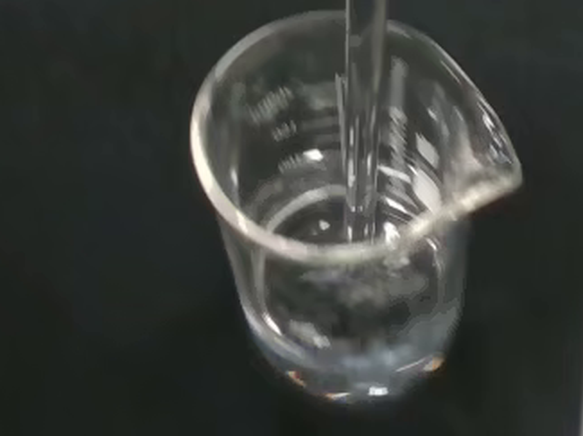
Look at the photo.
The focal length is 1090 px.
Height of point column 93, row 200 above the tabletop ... 0.00 m
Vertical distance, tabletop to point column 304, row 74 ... 0.07 m
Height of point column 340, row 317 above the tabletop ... 0.06 m
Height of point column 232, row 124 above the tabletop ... 0.08 m
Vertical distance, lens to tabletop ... 0.31 m
